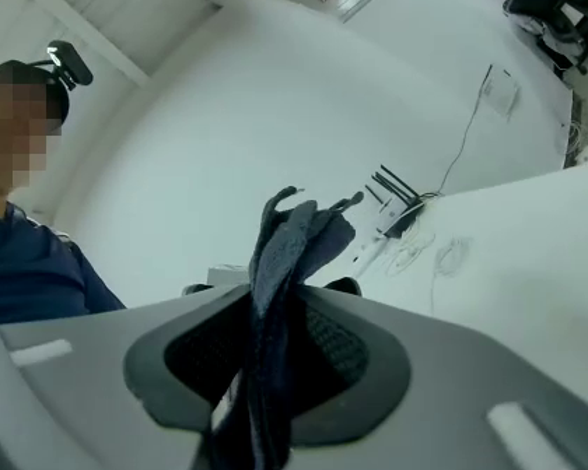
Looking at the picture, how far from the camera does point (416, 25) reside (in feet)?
2.322

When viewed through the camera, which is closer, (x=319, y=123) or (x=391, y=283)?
(x=391, y=283)

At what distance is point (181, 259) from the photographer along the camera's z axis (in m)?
1.146

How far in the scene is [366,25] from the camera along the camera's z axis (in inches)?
29.12

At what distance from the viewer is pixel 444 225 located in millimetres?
535

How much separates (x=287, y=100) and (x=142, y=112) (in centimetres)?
108.6

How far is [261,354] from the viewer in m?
0.095

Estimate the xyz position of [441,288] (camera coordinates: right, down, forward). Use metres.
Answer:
(0.296, 0.120, 0.399)

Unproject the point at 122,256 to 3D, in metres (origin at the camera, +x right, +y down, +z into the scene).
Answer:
(-1.134, 0.203, 1.199)

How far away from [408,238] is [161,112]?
5.178 ft

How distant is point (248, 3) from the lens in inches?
34.16

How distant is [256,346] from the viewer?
0.095 metres

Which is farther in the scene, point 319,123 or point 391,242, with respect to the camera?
point 319,123

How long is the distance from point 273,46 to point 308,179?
36.13 inches

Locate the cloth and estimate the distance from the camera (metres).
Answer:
(273, 305), 0.095 metres

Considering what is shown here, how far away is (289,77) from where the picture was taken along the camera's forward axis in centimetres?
100.7

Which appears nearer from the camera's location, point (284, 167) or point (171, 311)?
point (171, 311)

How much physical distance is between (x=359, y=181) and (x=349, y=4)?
3.336ft
